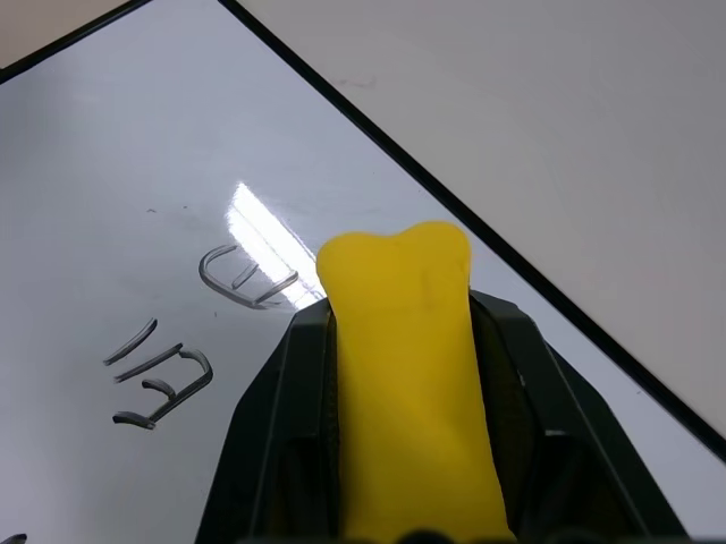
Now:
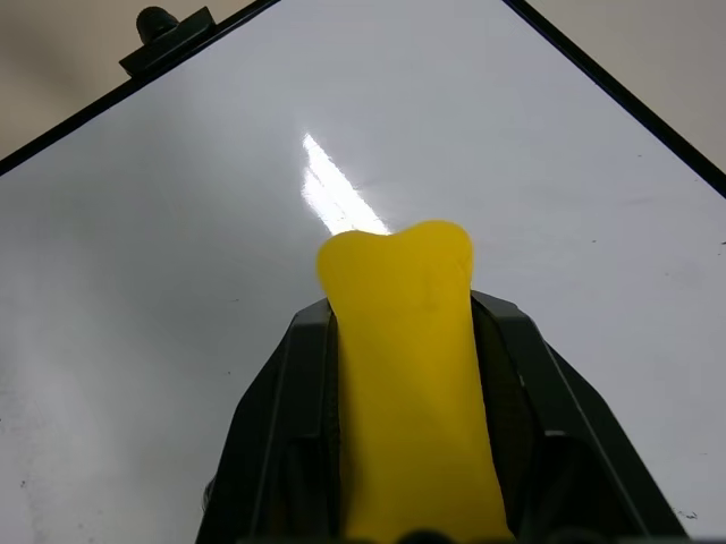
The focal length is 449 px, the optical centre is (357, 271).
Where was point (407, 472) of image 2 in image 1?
moved
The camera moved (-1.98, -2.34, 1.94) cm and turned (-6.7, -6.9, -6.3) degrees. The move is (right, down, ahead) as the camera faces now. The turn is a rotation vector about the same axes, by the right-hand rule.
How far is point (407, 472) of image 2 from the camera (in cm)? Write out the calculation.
Same point in image 1: it moved, so can't triangulate
Depth by eye ≈ 7.4 cm
